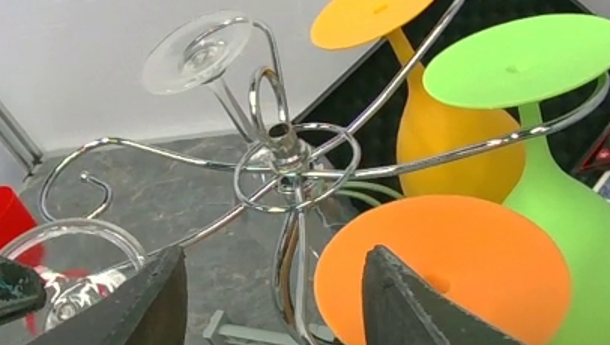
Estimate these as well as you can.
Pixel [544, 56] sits 252 mm from the camera.
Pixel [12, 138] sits 1067 mm from the camera.
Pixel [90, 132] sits 1037 mm from the camera.
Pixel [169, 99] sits 941 mm from the camera.
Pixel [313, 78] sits 851 mm from the camera.
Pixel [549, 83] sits 230 mm from the camera.
